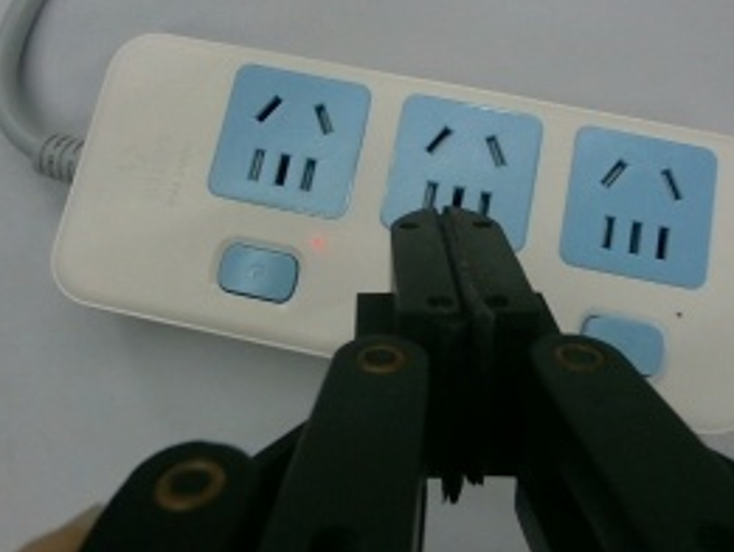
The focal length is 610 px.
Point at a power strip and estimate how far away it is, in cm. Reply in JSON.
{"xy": [260, 156], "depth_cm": 14.8}
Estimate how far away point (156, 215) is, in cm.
14.5
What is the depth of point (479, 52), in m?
0.184
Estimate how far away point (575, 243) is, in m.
0.141
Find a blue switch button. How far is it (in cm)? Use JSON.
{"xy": [257, 271], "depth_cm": 14.2}
